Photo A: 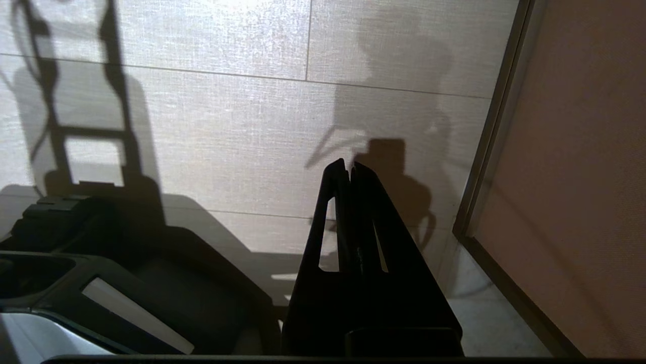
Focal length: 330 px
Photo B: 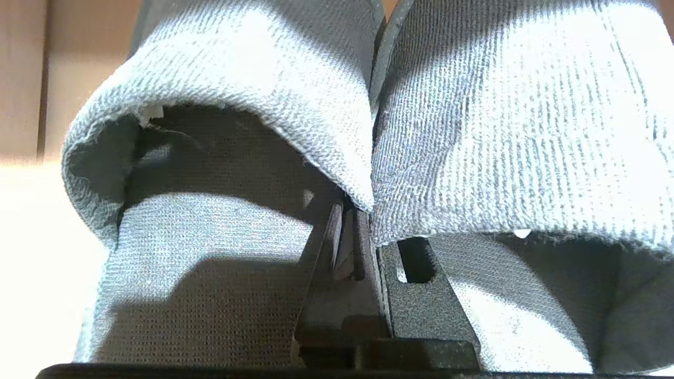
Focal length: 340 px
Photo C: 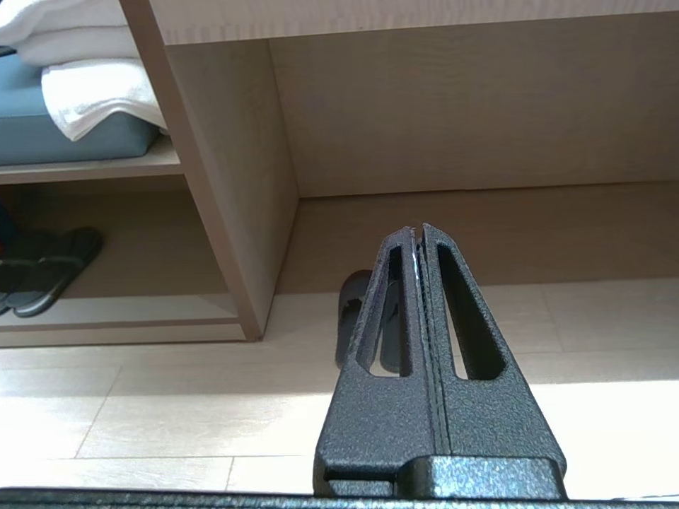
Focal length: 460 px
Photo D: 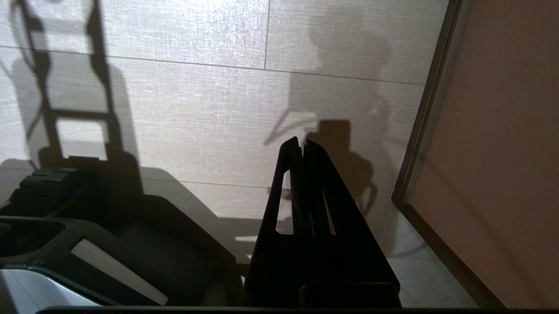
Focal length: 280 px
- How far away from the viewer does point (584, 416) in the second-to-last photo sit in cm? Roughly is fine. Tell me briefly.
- I'd say 77cm.
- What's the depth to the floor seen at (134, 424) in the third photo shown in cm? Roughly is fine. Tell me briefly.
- Maybe 88cm.
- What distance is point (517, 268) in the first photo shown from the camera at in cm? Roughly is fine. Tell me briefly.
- Somewhere near 36cm.
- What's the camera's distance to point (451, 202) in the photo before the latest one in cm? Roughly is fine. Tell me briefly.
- It's about 125cm away.
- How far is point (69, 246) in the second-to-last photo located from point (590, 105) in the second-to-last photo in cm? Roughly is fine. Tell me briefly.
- Estimated: 131cm.
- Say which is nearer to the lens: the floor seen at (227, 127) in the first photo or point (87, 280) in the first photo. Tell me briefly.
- Point (87, 280) in the first photo is closer to the camera.
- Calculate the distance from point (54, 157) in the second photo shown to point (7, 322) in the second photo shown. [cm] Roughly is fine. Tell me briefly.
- I get 21cm.
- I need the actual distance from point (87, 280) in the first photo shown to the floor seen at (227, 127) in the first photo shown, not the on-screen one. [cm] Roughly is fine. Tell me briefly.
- Approximately 24cm.
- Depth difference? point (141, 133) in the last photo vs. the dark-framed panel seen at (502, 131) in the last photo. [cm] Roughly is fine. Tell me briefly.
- Around 16cm, I think.
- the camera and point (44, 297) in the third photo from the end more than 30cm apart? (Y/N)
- Y.
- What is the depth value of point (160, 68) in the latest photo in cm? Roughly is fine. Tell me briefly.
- I'd estimate 42cm.
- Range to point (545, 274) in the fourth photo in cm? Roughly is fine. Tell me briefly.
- Depth: 24cm.
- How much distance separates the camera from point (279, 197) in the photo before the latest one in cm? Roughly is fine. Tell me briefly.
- Approximately 113cm.
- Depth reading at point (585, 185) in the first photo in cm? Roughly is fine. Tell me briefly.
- Around 29cm.
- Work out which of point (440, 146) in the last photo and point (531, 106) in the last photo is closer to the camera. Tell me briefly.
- That would be point (531, 106) in the last photo.
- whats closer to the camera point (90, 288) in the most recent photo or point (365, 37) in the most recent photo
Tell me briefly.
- It looks like point (90, 288) in the most recent photo is nearer.
